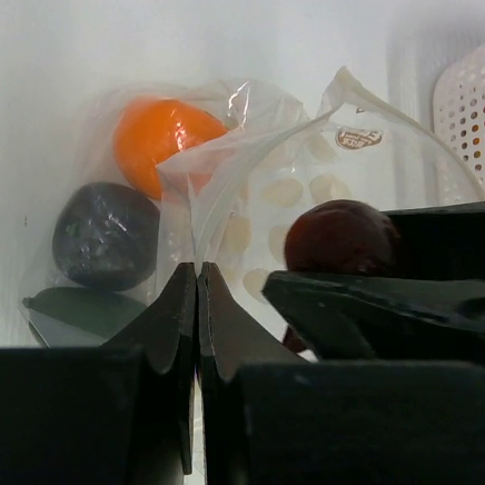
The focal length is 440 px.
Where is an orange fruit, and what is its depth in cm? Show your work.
Location: (156, 128)
Endpoints: (123, 173), (190, 105)
Span in the image = sqrt((190 - 123)**2 + (173 - 105)**2) = 95 px
True span ~ 5.7 cm
Depth = focal length * true span / span in the image = 440 * 5.7 / 95 = 26.4 cm
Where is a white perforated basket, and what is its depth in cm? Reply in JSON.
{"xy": [472, 92], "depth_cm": 37.1}
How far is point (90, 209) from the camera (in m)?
0.257
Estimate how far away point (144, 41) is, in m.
0.318
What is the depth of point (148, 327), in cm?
9.0
